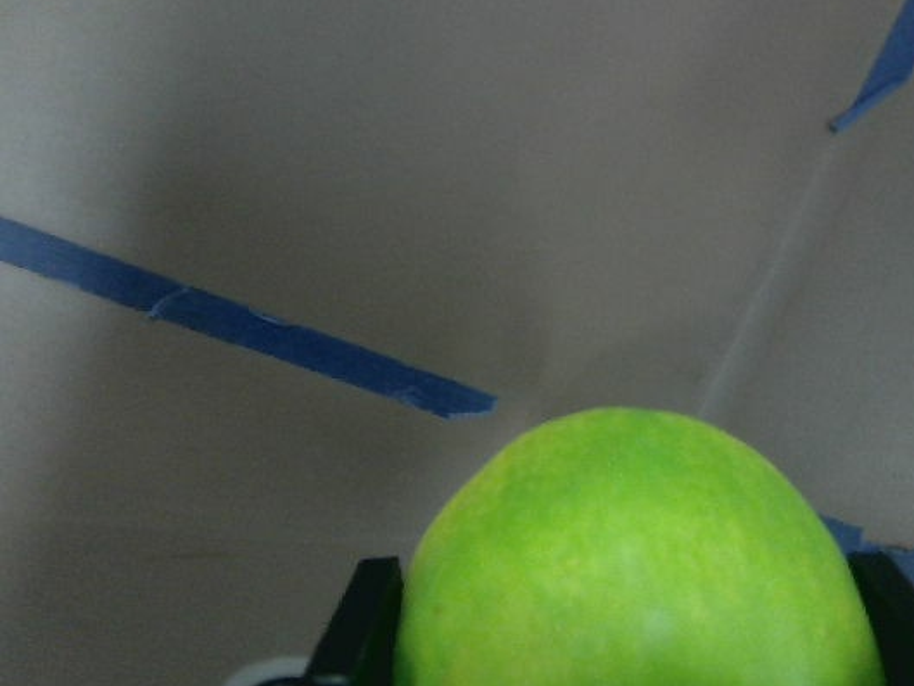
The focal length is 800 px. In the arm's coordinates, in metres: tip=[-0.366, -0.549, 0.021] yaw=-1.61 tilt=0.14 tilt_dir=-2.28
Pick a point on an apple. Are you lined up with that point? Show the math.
Apple: pixel (628, 557)
Spot straight below the gripper: (619, 579)
Offset right in the image ≈ -0.003 m
Offset up in the image ≈ 0.018 m
Image right, in the arm's axes = (cos(yaw), sin(yaw)) = (cos(-1.61), sin(-1.61)) = (-0.039, -0.999)
Image up, in the arm's axes = (-sin(yaw), cos(yaw)) = (0.999, -0.039)
Move = offset right * image right + offset up * image up = -0.003 * (-0.039, -0.999) + 0.018 * (0.999, -0.039) = (0.018, 0.002) m
Goal = tip + move = (-0.366, -0.549) + (0.018, 0.002) = (-0.348, -0.547) m
Distance to move = sqrt(0.018^2 + 0.002^2) = 0.018 m
Lined up (within 0.02 m)? 0.018 < 0.02, so yes
